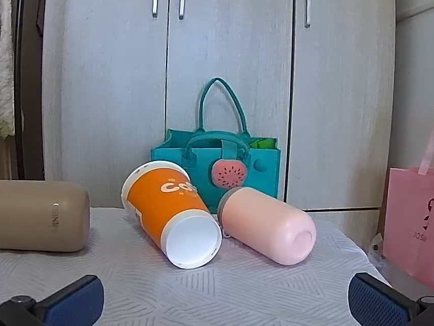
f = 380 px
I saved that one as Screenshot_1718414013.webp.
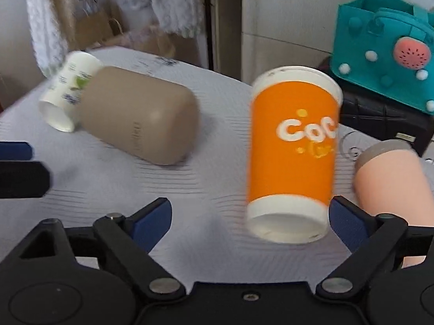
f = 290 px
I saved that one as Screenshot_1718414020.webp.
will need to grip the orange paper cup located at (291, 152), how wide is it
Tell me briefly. Maybe 6.7 cm.
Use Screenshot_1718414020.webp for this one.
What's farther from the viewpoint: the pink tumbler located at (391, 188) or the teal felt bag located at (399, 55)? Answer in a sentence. The teal felt bag sits farther back.
